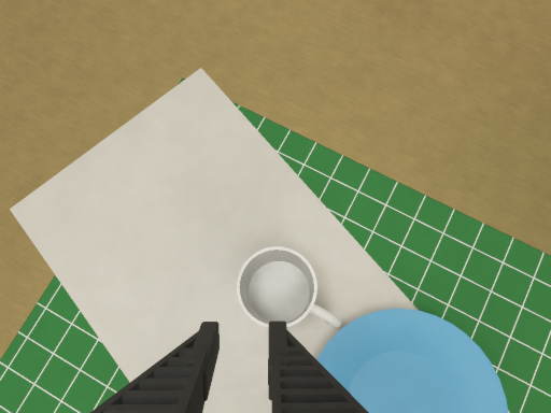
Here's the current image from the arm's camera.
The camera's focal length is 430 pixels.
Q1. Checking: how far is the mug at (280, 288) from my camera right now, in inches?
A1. around 20.5 inches

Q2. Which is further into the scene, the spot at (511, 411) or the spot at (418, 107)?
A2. the spot at (418, 107)

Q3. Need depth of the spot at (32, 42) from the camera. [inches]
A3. around 62.7 inches

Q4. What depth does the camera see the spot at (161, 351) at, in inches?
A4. around 20.1 inches

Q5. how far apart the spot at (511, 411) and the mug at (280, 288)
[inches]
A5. around 11.5 inches

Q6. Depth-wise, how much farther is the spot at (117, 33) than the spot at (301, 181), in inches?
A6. around 40.7 inches

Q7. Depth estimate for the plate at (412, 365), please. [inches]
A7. around 19.5 inches

